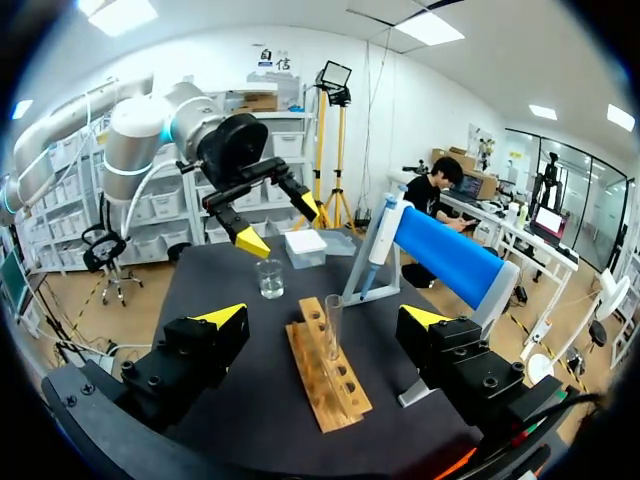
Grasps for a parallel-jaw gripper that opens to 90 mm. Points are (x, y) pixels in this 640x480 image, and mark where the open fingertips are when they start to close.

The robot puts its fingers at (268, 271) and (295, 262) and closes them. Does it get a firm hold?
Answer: No

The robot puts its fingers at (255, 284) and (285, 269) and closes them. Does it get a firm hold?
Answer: Yes

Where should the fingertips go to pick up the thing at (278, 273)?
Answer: [[253, 278], [286, 274]]

